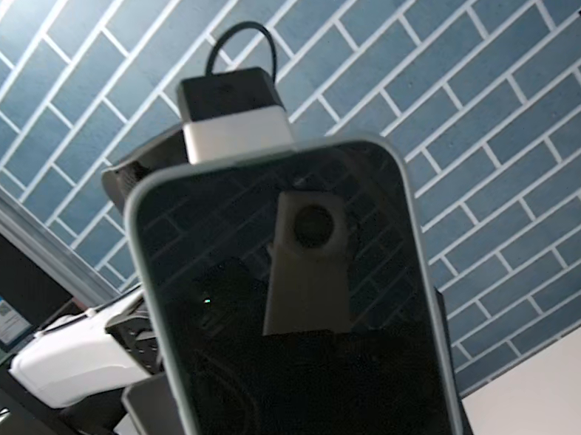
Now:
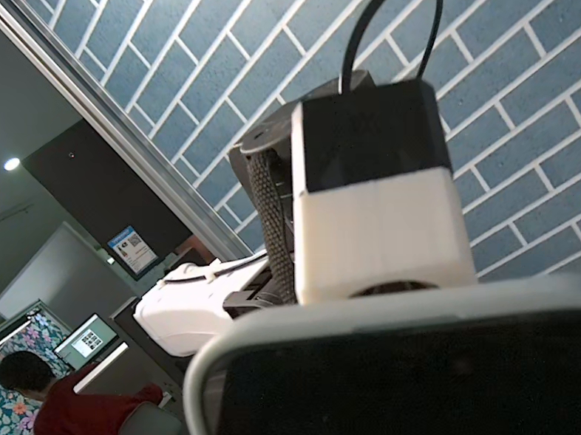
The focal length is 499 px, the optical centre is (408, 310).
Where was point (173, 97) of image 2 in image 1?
[46, 161]
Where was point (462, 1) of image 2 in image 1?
[325, 70]
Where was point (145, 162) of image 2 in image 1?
[15, 226]
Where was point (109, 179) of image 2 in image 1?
out of view
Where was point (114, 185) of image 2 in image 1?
out of view
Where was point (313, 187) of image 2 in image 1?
moved
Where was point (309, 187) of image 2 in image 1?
moved
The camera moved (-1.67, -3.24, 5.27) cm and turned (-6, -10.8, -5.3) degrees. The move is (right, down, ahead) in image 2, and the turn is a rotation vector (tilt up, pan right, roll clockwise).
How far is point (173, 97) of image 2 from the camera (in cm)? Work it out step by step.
Same point in image 1: (46, 161)
Lens distortion: small, but non-square pixels can throw off triangulation
Estimated depth ≈ 66.3 cm
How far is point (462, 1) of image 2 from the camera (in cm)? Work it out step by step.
Same point in image 1: (325, 70)
Lens distortion: small, but non-square pixels can throw off triangulation
Estimated depth ≈ 51.0 cm
